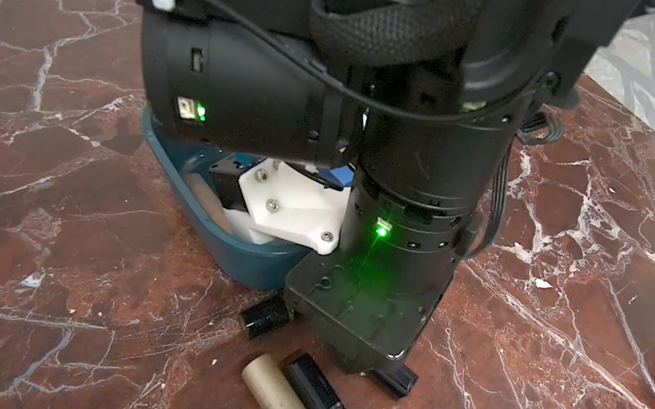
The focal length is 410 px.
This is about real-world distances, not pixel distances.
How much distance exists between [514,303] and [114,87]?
1.313 ft

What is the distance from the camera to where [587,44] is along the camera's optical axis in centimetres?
9.0

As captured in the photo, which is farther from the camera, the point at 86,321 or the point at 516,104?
the point at 86,321

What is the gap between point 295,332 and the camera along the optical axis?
288mm

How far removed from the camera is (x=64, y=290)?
0.936ft

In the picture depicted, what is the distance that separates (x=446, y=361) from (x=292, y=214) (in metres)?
0.160

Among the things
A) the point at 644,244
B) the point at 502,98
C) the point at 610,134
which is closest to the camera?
the point at 502,98

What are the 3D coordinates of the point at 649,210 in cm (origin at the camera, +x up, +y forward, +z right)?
(-0.6, 44.8, 39.1)

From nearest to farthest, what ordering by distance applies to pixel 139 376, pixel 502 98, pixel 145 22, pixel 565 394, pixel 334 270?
pixel 502 98, pixel 145 22, pixel 334 270, pixel 139 376, pixel 565 394

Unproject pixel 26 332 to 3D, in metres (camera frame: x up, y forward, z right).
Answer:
(-0.074, 0.265, -0.177)

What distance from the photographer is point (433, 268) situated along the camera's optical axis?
7.06 inches

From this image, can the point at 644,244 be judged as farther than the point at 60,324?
Yes

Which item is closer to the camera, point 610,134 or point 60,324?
point 60,324

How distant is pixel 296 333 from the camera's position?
0.287 m

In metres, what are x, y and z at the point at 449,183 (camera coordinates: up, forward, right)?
(0.007, 0.146, 0.045)

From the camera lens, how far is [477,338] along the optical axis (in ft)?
1.001

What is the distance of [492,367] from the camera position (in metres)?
0.291

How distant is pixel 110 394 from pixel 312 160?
198 mm

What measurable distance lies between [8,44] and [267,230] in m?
0.338

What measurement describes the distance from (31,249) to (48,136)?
0.102 metres

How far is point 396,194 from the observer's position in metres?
0.157

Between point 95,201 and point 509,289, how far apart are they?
13.34 inches

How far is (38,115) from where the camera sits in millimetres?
376
